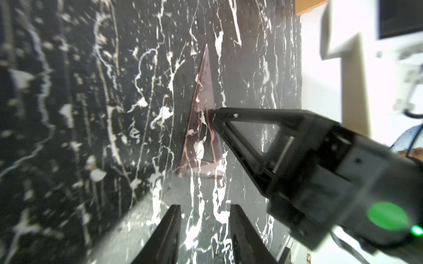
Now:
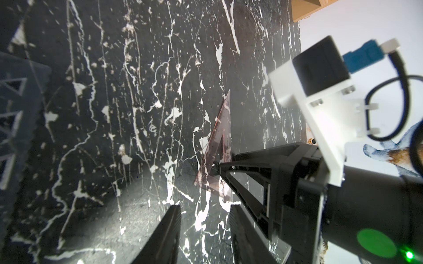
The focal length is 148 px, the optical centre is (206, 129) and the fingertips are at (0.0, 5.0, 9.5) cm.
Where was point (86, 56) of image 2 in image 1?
[35, 32]
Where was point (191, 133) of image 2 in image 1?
[183, 138]
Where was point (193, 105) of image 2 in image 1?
[187, 103]
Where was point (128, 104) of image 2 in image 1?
[101, 102]
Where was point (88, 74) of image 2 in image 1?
[36, 59]
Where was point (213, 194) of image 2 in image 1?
[207, 206]
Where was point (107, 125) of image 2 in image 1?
[68, 131]
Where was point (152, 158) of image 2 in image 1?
[134, 170]
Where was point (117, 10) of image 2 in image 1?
out of view
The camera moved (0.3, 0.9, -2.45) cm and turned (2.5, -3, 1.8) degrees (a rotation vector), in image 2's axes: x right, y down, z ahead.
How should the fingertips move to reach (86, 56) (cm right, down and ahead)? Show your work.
Same point in image 1: (35, 32)
Lens distortion: small
With the camera's turn undone = (35, 32) rotated by (-2.5, 3, -1.8) degrees = (53, 51)
Parallax in x = 53 - 86 = -33 px
Pixels from centre = 53 - 206 = -153 px
Depth = (focal length * move right - pixels from centre * move ahead) / parallax = (148 * 0.3 - (-153) * (-2.45)) / (-33) = (44.4 - 374.85) / (-33) = -330.45 / (-33) = 10.0 cm
Right of the camera ~ -8.1 cm
Down from the camera ~ -4.6 cm
From the fingertips = (right, down, depth) - fingertips = (-8.1, -4.6, 10.0) - (0.0, 5.0, 9.5) = (-8.1, -9.6, 0.5) cm
Between the fingers? no
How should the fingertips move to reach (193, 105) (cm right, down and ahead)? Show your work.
Same point in image 1: (187, 103)
Lens distortion: small
With the camera's turn undone = (187, 103) rotated by (-2.5, 3, -1.8) degrees = (194, 110)
Parallax in y = 110 - 105 = 5 px, too small to triangulate
Estimated depth ~ 15.8 cm
Right of the camera ~ -1.3 cm
Down from the camera ~ -2.4 cm
From the fingertips = (right, down, depth) - fingertips = (-1.3, -2.4, 15.8) - (0.0, 5.0, 9.5) = (-1.3, -7.4, 6.3) cm
Between the fingers? no
